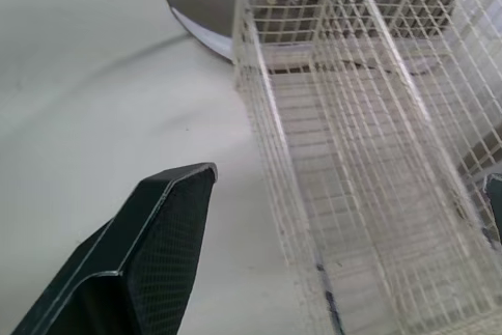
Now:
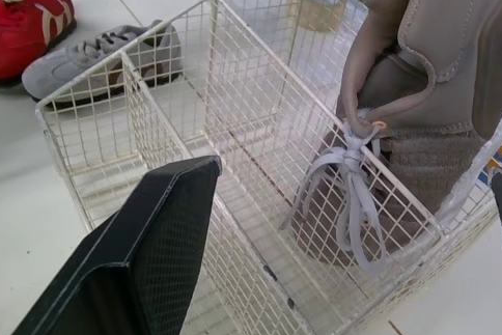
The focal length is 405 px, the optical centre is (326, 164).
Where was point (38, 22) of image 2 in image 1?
out of view
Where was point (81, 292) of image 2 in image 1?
on the gripper
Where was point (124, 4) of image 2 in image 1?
out of view
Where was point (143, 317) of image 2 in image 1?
on the gripper
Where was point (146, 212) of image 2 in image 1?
on the gripper
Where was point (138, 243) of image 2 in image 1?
on the gripper
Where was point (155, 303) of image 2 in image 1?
on the gripper
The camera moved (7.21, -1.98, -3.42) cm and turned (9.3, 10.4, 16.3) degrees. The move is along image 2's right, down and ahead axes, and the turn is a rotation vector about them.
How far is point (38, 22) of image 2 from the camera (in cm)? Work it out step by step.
In image 1: out of view, so can't triangulate
Estimated depth ≈ 43.1 cm
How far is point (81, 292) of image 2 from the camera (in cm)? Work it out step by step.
In image 1: it moves with the camera, so can't triangulate
Estimated depth ≈ 5.5 cm
